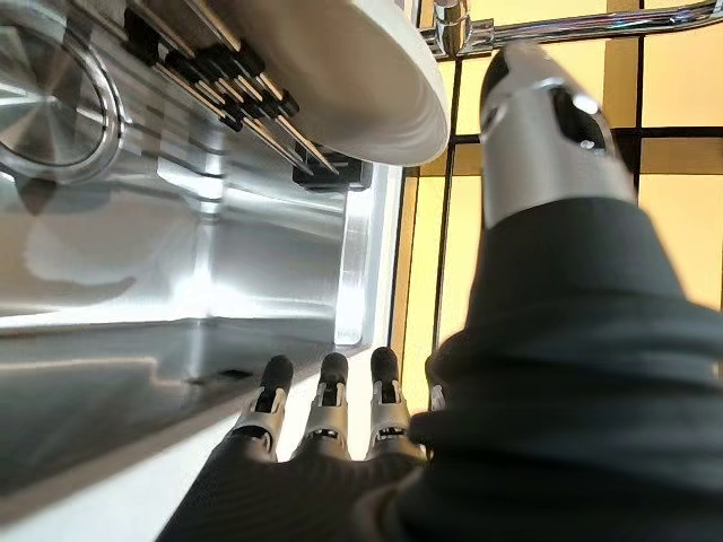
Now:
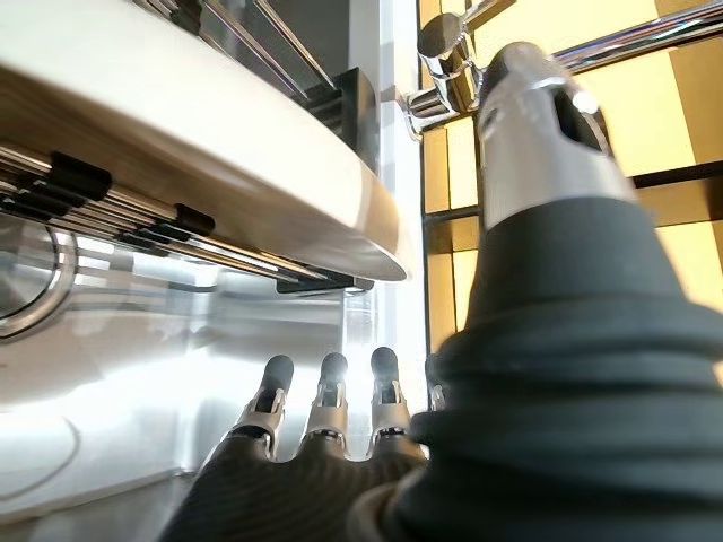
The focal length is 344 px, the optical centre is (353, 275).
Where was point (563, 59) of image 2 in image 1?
[527, 30]
